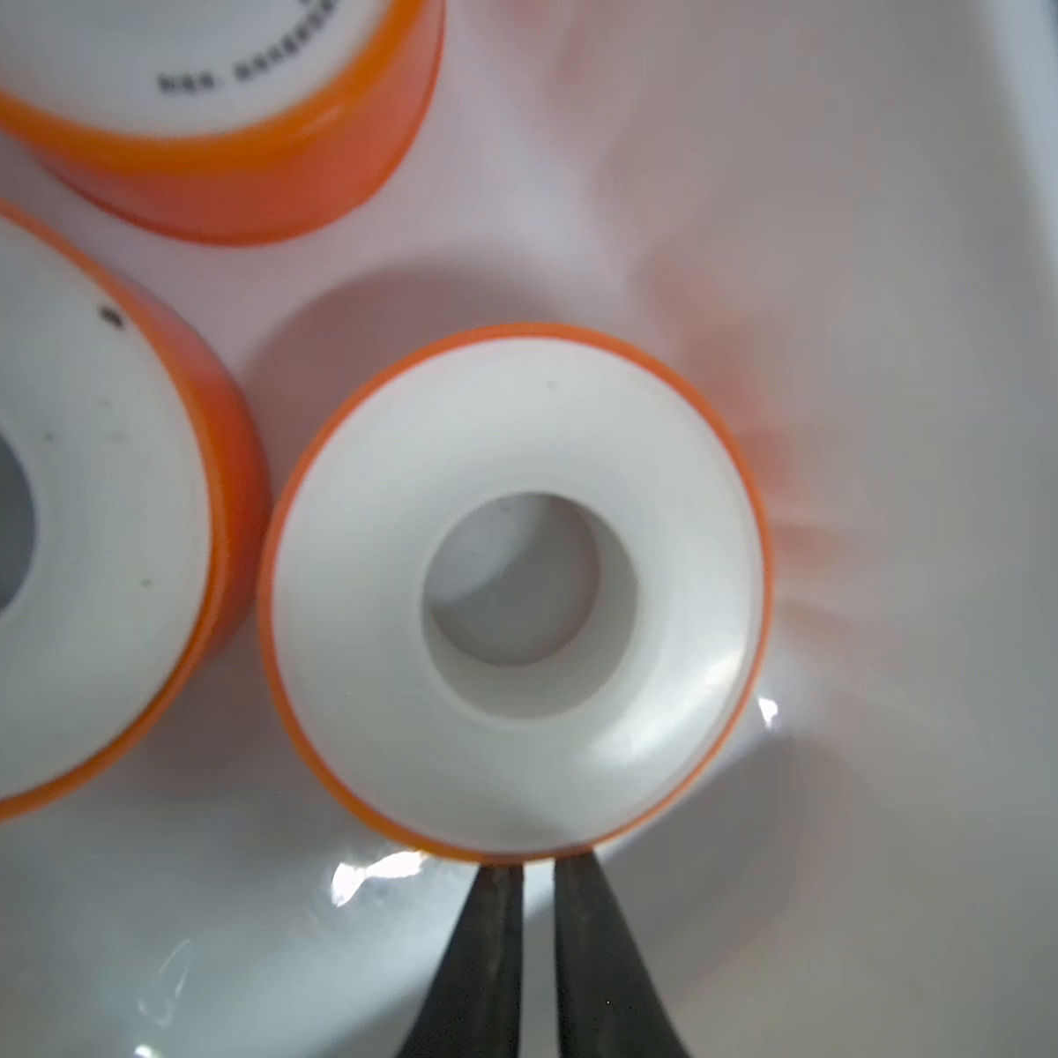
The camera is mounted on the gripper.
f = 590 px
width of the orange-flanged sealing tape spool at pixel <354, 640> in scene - 7 cm.
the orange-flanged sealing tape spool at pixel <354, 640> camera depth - 7 cm.
